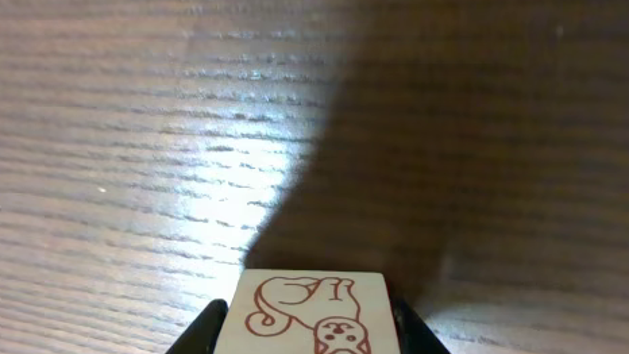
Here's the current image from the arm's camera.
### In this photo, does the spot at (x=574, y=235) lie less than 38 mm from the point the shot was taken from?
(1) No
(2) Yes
1

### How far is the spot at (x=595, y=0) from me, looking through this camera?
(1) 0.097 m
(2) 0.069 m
2

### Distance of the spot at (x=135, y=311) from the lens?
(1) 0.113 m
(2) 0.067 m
1

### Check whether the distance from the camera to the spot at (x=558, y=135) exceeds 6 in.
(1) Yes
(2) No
2

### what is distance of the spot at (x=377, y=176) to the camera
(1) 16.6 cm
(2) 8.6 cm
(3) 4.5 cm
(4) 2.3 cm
2

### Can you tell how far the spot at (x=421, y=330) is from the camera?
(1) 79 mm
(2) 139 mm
1

